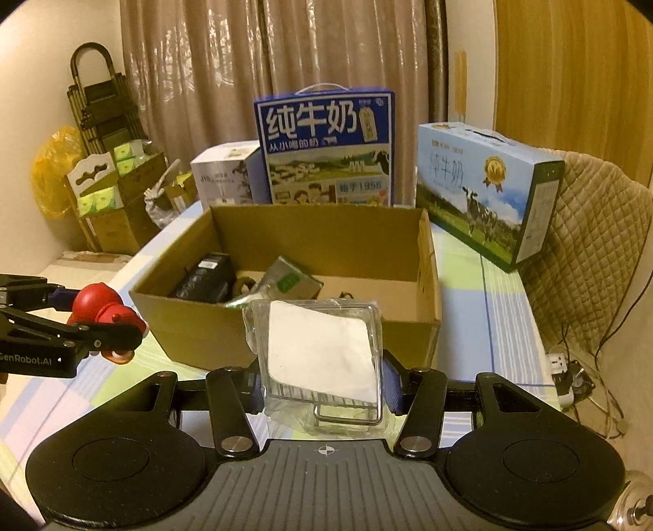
Need to know the nearer one: the surface at (515,182) or the surface at (389,71). Reply in plain English. the surface at (515,182)
Please report the distance between the lens and the surface at (304,157). Answer in centimeters. Reply in plain English. Approximately 48 cm.
Ranking the surface at (355,255) and the surface at (256,27) by distance from the camera, which comes out farther? Reply in plain English. The surface at (256,27) is further.
camera to the surface at (256,486) distance pls
Answer in centimeters. Reply in plain English. The depth is 4 cm.
